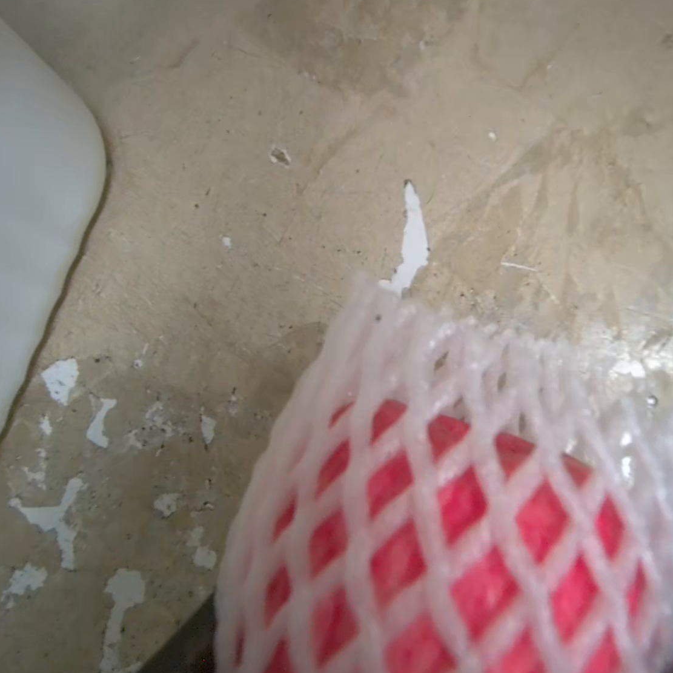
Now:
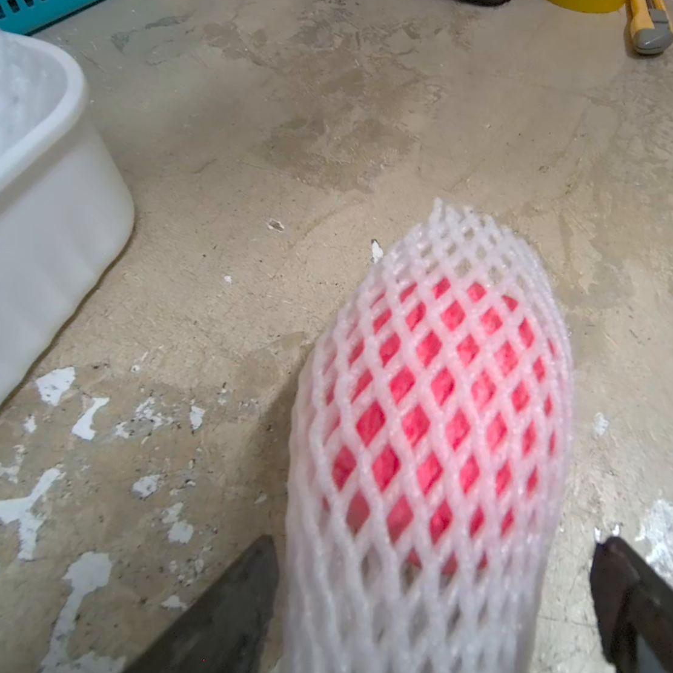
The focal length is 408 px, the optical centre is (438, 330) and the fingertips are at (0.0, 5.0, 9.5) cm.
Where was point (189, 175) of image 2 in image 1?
[166, 72]
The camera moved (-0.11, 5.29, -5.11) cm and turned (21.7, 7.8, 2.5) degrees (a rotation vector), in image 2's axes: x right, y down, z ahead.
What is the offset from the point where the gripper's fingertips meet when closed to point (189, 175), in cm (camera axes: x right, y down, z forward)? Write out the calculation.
Same point in image 1: (166, 72)
Lens distortion: small
Corrected for the turn = (166, 72) rotated by (-21.7, -7.8, -2.5) degrees = (119, 251)
Parallax in y = 251 - 175 = 76 px
Pixels from centre = 251 - 330 = -79 px
Depth = (focal length · move down - pixels from centre · move ahead) / parallax = (408 · 5.29 - (-79) · (-5.11)) / 76 = (2158.32 - 403.69) / 76 = 1754.63 / 76 = 23.1 cm
Right of the camera ≈ -14.1 cm
Down from the camera ≈ -8.3 cm
From the fingertips = (right, down, depth) - fingertips = (-14.1, -8.3, 23.1) - (0.0, 5.0, 9.5) = (-14.1, -13.3, 13.6) cm
Would closing now pinch that exact spot? no
